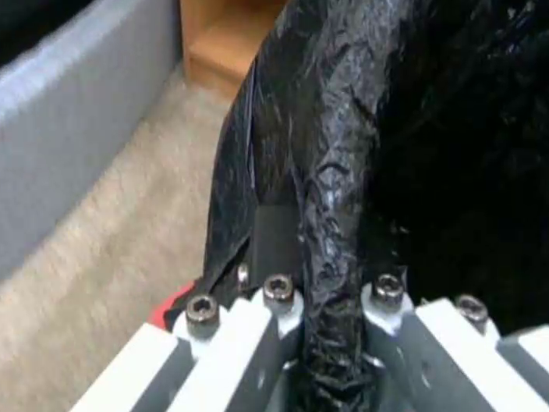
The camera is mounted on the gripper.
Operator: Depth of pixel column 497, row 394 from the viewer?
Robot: Close to 6.7 cm.
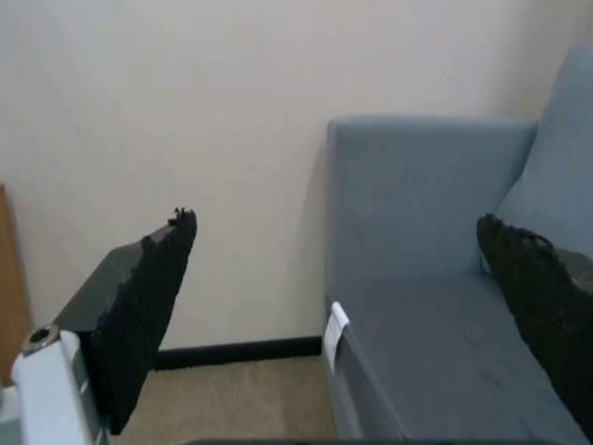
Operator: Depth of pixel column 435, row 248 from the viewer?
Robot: Close to 83.4 cm.
